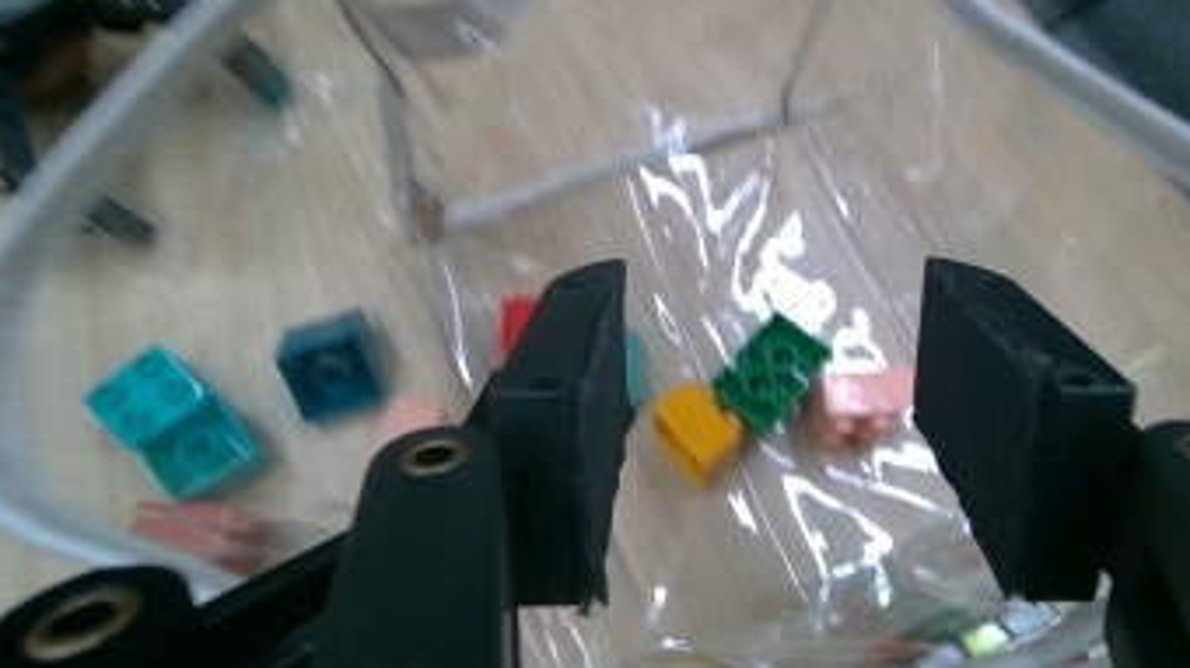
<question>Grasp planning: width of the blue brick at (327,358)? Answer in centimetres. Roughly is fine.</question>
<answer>3 cm.</answer>
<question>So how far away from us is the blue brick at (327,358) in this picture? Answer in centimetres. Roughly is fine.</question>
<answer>30 cm.</answer>
